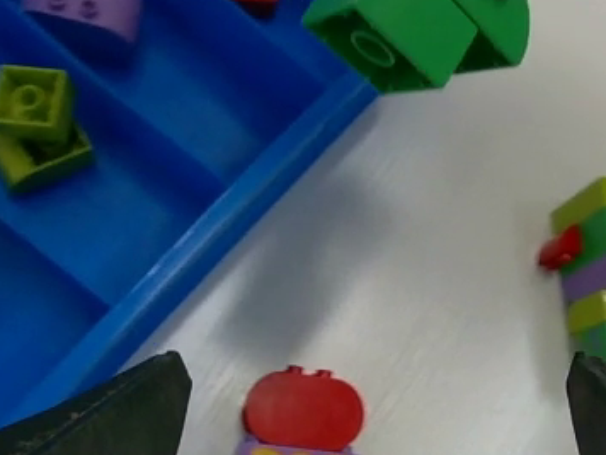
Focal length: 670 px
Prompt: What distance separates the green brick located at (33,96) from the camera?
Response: It's 0.337 metres away.

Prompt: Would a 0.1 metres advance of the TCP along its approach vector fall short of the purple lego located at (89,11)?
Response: Yes

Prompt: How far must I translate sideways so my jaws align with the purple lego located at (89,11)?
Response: Should be 0.160 metres to the left.

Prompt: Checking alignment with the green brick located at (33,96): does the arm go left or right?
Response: Left, I think.

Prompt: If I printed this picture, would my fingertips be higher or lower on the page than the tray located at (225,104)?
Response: In the picture, the fingertips appear lower than the tray located at (225,104).

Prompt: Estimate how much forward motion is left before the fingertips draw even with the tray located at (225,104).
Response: 0.269 metres.

